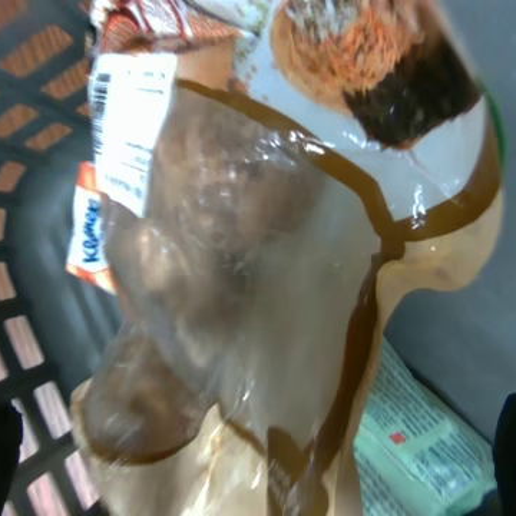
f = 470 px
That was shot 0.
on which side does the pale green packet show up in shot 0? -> right
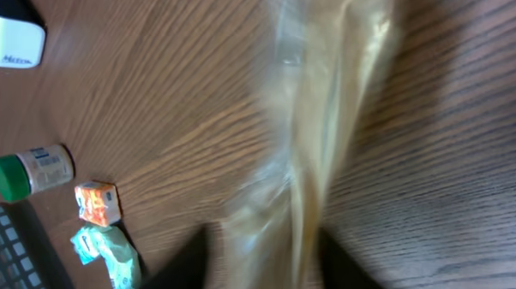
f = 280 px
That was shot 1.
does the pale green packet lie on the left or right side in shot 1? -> left
